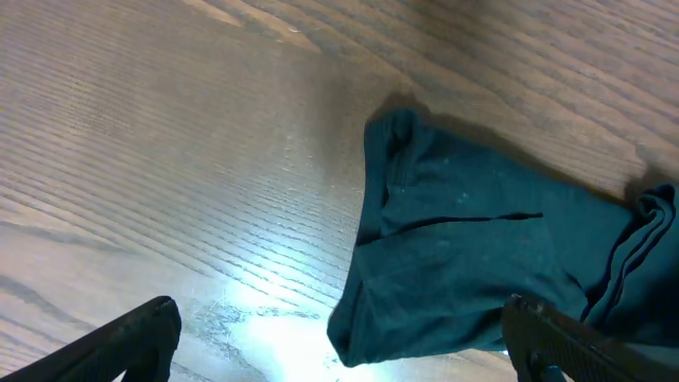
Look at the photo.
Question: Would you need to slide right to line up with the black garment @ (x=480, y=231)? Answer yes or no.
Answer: Yes

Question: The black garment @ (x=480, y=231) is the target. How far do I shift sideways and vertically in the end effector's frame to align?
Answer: 10 cm right, 6 cm down

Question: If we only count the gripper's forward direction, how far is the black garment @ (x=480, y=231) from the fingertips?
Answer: 14 cm

